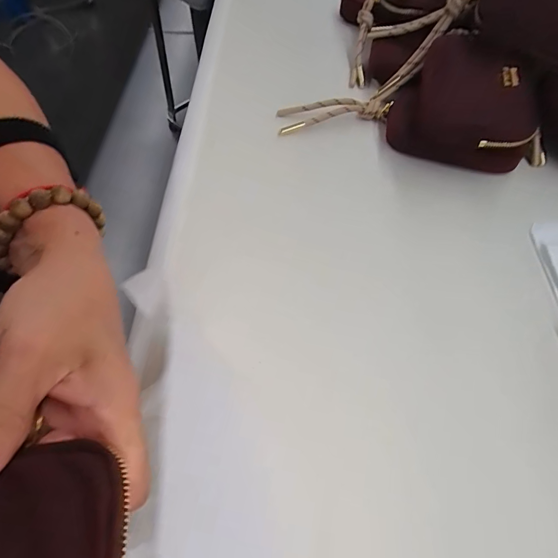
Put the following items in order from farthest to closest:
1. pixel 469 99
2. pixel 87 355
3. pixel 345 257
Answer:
pixel 345 257
pixel 469 99
pixel 87 355

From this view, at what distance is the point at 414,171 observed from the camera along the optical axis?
33.3cm

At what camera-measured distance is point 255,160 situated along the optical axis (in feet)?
1.142

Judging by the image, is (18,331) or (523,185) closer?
(18,331)

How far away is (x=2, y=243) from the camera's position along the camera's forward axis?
198 millimetres

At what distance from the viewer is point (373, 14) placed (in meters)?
0.376

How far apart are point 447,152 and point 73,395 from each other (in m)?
0.312

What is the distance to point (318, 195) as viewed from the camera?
13.96 inches

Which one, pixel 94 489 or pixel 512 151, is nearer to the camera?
pixel 94 489

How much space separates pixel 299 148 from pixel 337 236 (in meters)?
0.091

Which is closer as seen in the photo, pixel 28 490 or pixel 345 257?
pixel 28 490

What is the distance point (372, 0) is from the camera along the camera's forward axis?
37.1 centimetres

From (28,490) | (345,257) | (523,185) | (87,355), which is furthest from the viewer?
(345,257)

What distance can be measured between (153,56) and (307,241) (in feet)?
4.811

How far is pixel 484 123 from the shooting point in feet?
0.919

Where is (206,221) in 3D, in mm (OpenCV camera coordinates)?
(-72, -57, 374)

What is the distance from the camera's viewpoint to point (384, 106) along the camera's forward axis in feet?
1.118

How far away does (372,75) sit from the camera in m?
0.370

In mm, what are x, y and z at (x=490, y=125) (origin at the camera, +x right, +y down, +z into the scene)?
(157, -114, 278)

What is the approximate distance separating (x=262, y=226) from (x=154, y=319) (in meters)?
0.186

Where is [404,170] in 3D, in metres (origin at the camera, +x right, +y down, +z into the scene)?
(0.112, -0.097, 0.335)

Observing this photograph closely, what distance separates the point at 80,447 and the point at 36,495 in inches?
0.74
